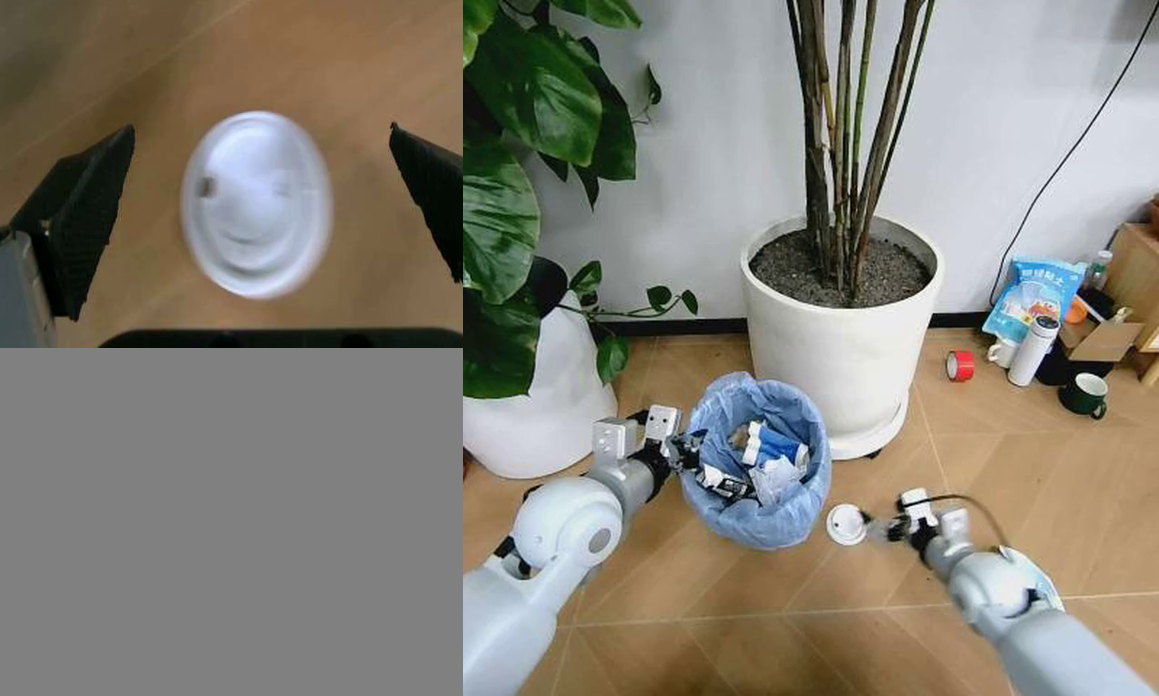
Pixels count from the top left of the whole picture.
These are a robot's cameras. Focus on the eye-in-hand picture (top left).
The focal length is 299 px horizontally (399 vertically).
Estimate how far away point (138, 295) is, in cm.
20.1
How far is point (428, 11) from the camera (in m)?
0.234
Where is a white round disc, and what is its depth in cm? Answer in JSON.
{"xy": [257, 204], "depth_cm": 20.1}
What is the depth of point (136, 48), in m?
0.270
